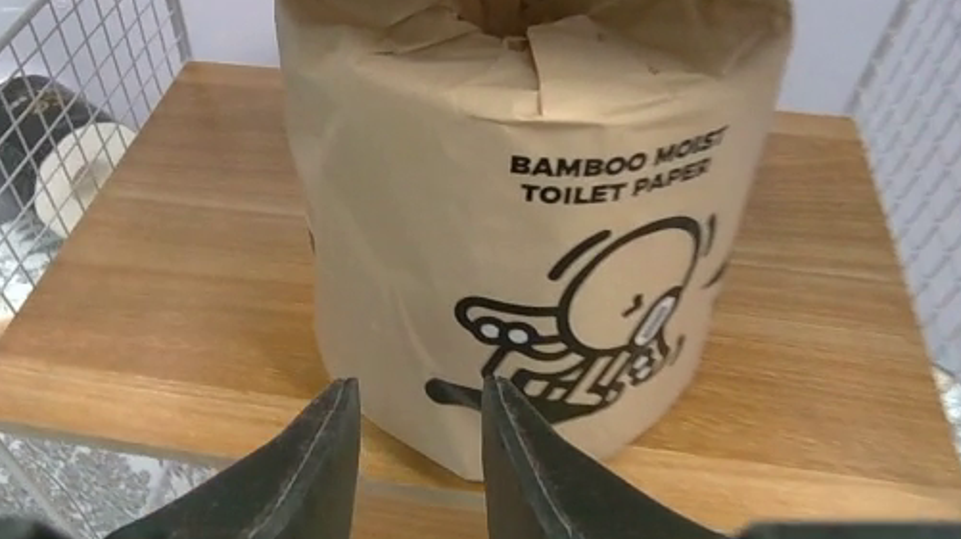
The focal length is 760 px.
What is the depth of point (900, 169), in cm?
49.7
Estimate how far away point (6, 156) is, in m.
0.55
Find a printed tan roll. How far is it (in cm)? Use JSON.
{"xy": [534, 81], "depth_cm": 12.3}
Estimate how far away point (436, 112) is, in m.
0.12
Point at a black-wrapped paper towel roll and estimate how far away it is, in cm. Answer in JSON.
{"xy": [45, 146], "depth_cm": 53.5}
